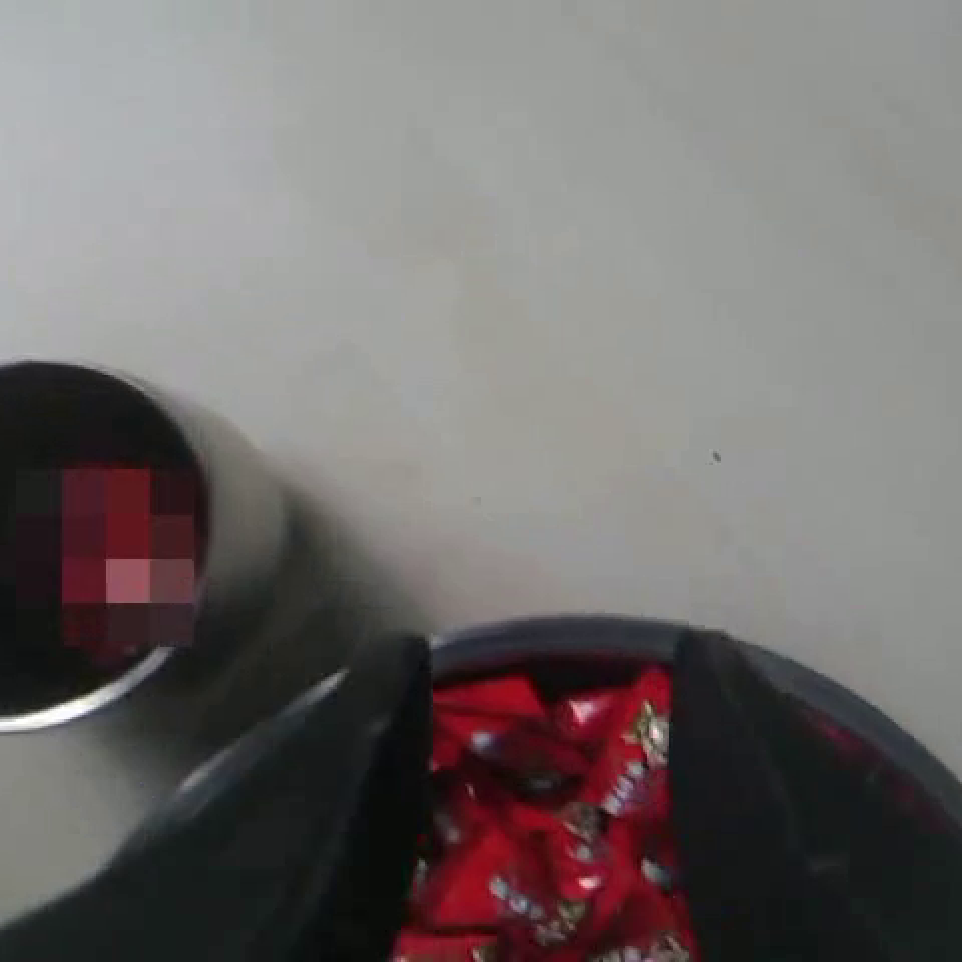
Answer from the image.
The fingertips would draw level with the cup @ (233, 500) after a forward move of 7.3 cm.
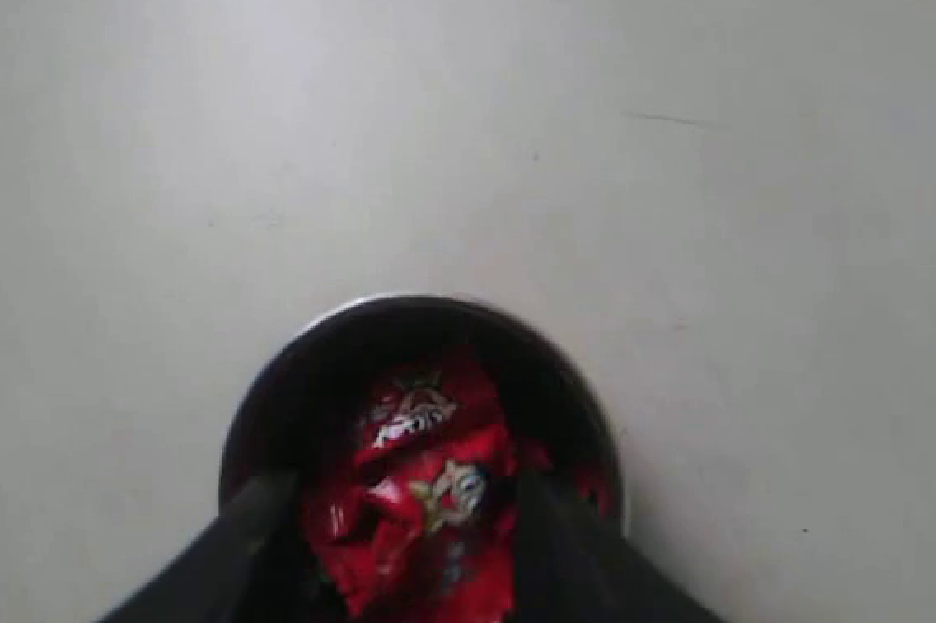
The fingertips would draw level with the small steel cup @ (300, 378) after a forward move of 3.1 cm.
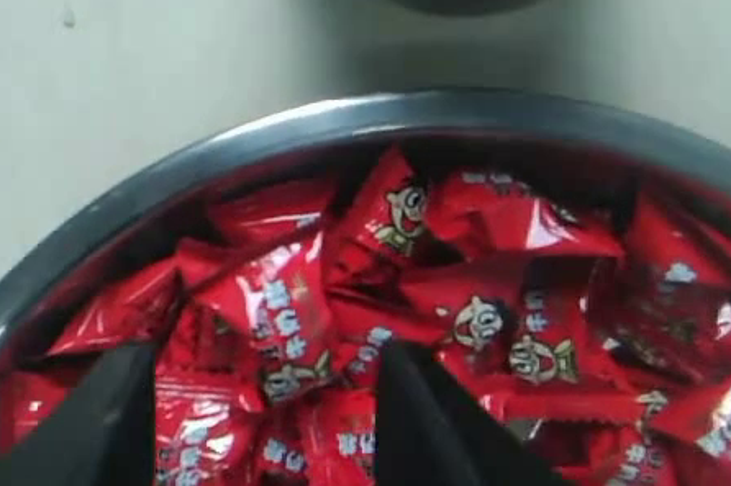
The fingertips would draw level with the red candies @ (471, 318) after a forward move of 4.5 cm.
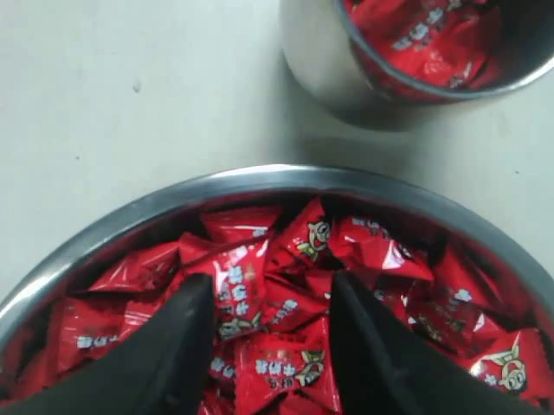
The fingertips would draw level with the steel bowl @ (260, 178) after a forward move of 2.6 cm.
